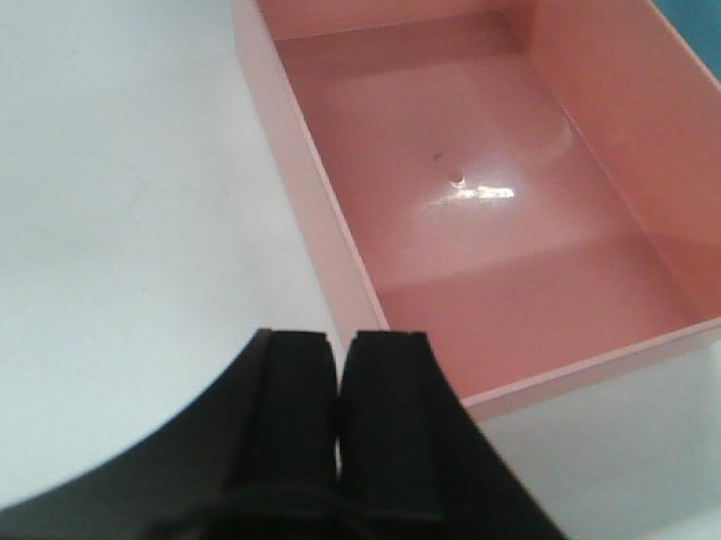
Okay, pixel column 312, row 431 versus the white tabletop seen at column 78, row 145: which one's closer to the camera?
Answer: Pixel column 312, row 431
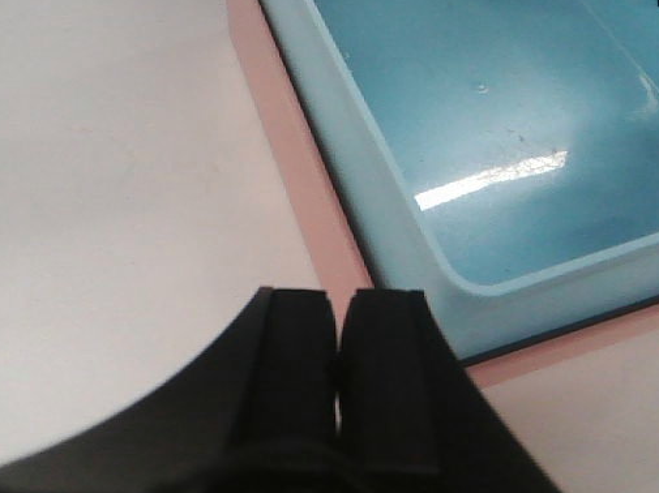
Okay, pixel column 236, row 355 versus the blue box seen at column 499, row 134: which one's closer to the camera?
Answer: Pixel column 236, row 355
